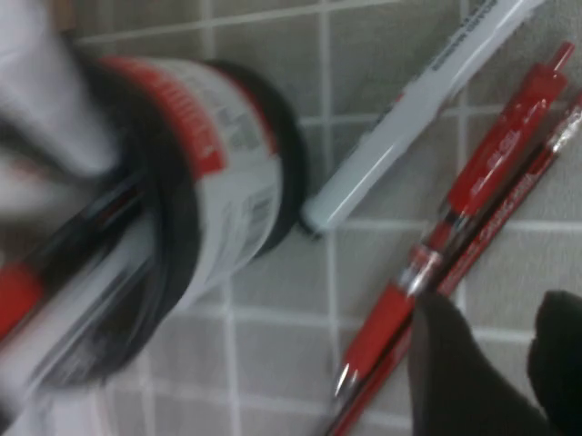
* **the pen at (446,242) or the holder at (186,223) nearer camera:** the holder
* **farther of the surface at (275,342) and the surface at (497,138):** the surface at (275,342)
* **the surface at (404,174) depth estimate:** 21 centimeters
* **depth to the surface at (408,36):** 20 centimeters
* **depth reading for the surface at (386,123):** 19 centimeters
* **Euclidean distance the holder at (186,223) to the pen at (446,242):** 10 centimeters
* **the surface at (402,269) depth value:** 21 centimeters
